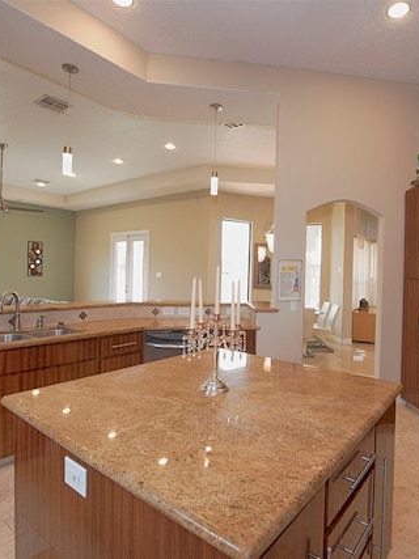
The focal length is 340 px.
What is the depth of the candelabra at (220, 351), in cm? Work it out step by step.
Opposite edges: (214, 313), (214, 396)
True size ≈ 35.3 cm
Apparent size = 396 − 313 = 83 px
Distance from the camera = focal length × true size / apparent size = 340 × 35.3 / 83 = 144.6 cm
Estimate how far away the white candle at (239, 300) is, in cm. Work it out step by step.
Opposite edges: (238, 278), (238, 327)
True size ≈ 20.5 cm
Apparent size = 327 − 278 = 49 px
Distance from the camera = focal length × true size / apparent size = 340 × 20.5 / 49 = 142.2 cm
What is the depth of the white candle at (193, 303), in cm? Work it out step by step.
Opposite edges: (194, 277), (192, 329)
True size ≈ 21.0 cm
Apparent size = √((194 − 192)² + (329 − 277)²) = 52 px
Distance from the camera = focal length × true size / apparent size = 340 × 21.0 / 52 = 137.3 cm
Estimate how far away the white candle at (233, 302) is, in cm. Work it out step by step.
Opposite edges: (233, 281), (232, 329)
True size ≈ 20.4 cm
Apparent size = √((233 − 232)² + (329 − 281)²) = 48 px
Distance from the camera = focal length × true size / apparent size = 340 × 20.4 / 48 = 144.5 cm
